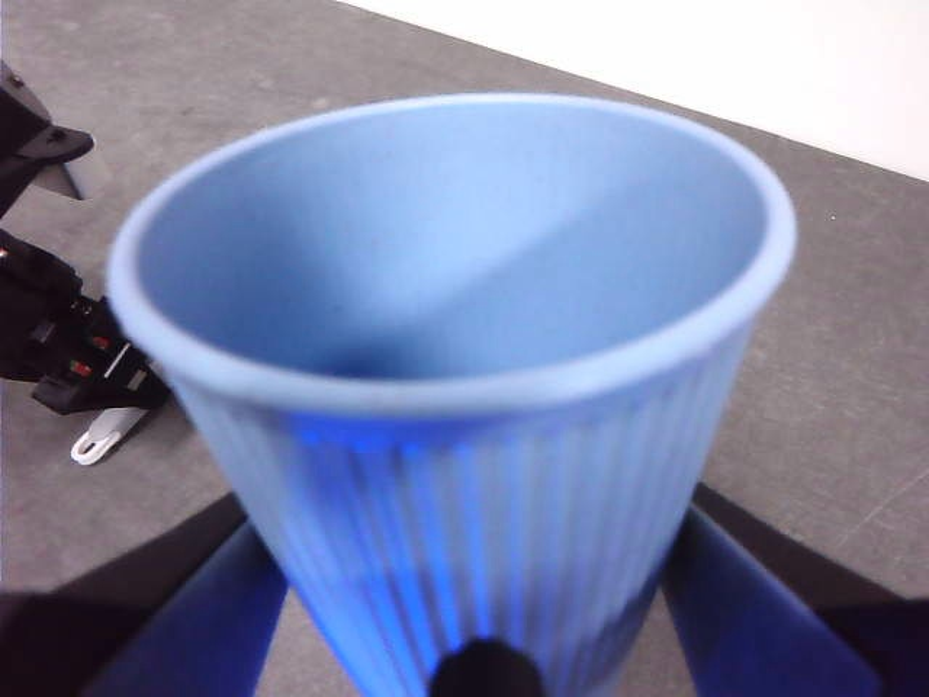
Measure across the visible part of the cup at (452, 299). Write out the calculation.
Actual size ≈ 8.2 cm
Endpoints: (452, 96), (452, 648)
Size in pixels = 648 - 96 = 552 px
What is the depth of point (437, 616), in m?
0.07
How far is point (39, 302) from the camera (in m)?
0.31
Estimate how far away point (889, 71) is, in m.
0.58
